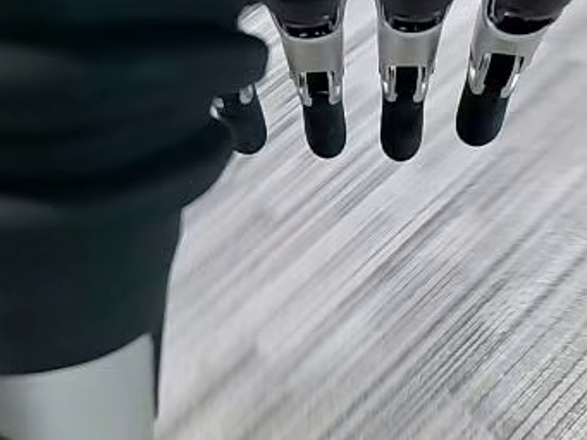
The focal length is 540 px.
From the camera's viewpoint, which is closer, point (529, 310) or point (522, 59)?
point (522, 59)

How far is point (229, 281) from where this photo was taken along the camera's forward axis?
0.736 metres

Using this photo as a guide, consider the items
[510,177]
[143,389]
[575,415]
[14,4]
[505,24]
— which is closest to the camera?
[14,4]

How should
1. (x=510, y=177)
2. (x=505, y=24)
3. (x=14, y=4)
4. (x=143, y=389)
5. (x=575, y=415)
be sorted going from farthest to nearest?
(x=510, y=177)
(x=575, y=415)
(x=505, y=24)
(x=143, y=389)
(x=14, y=4)

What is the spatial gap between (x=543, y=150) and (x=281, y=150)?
37.1cm

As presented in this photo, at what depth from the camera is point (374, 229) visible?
726 mm

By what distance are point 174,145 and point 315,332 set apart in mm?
637

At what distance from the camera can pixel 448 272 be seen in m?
0.675

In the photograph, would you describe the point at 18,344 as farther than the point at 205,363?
No

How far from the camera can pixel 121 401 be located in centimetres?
6.6

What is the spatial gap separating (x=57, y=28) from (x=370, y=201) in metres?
0.711

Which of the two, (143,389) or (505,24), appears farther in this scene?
(505,24)

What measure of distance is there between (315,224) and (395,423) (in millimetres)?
286

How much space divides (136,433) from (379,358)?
0.604 m

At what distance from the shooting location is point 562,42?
0.808 metres

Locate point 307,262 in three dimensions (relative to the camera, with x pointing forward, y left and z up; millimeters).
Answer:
(725, -19, -57)

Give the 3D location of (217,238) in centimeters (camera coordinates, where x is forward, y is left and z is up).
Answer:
(77.0, 10.4, -2.6)

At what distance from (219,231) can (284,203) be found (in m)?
0.099

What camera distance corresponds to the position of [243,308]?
2.336 ft

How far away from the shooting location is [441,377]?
61.8 centimetres

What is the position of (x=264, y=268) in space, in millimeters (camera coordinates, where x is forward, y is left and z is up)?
(733, 39, -66)

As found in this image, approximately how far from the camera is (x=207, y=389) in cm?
67.4

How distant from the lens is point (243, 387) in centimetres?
66.3
